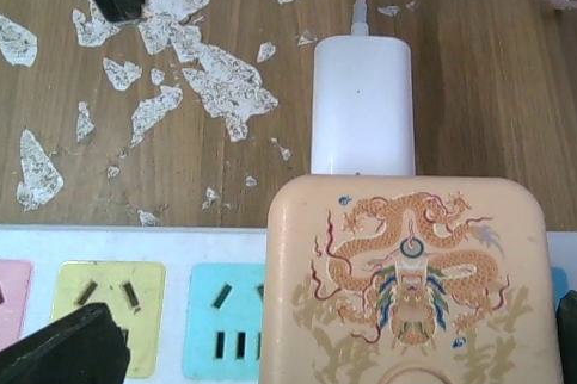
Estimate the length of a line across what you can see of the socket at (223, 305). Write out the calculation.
Physical size ≈ 3.4 cm
Endpoints: (220, 380), (226, 264)
Size in pixels = √((226 - 220)² + (380 - 264)²) = 116 px
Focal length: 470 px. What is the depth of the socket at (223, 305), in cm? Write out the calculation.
Distance = focal length × physical size / size in pixels = 470 × 3.4 / 116 = 13.8 cm
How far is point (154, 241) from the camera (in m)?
0.148
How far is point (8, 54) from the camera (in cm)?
20.1
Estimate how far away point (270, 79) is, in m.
0.198
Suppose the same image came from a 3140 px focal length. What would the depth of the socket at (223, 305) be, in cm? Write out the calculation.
Distance = focal length × physical size / size in pixels = 3140 × 3.4 / 116 = 92.0 cm
